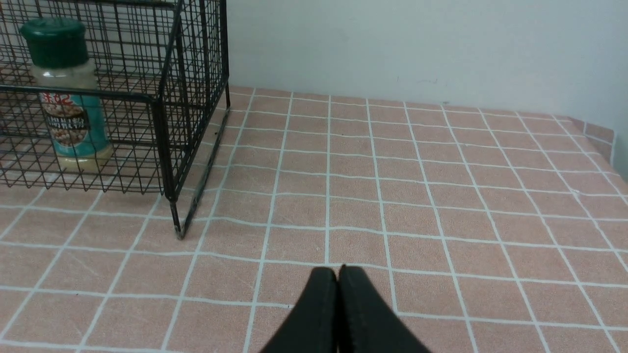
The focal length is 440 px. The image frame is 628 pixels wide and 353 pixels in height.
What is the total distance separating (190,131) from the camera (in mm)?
381

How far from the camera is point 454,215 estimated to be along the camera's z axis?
41.4cm

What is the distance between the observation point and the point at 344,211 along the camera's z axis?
1.330ft

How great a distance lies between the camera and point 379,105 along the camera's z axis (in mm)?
595

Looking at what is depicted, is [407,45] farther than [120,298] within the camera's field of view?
Yes

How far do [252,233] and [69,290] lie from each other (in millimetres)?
136

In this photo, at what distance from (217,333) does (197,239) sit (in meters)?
0.092

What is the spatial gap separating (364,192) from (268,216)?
0.100 meters

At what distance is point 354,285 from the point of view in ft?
0.333

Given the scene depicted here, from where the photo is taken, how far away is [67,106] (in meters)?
0.341

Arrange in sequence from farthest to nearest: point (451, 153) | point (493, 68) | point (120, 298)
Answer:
1. point (493, 68)
2. point (451, 153)
3. point (120, 298)

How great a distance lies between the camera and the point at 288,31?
550 millimetres

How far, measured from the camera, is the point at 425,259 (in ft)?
1.197

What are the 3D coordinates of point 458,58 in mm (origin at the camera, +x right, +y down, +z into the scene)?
(171, -161, 566)

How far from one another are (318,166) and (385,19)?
0.695 feet

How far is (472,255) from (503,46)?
311 mm

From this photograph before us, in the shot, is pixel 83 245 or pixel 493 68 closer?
pixel 83 245

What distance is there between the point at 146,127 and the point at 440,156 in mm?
324

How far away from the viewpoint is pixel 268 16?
0.540 metres

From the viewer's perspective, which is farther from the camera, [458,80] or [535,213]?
[458,80]

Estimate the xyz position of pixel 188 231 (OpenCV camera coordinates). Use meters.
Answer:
(-0.111, 0.038, 0.366)

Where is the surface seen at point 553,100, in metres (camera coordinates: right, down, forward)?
(0.308, -0.113, 0.600)

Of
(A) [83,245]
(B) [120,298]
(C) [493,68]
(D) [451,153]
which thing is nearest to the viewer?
(B) [120,298]
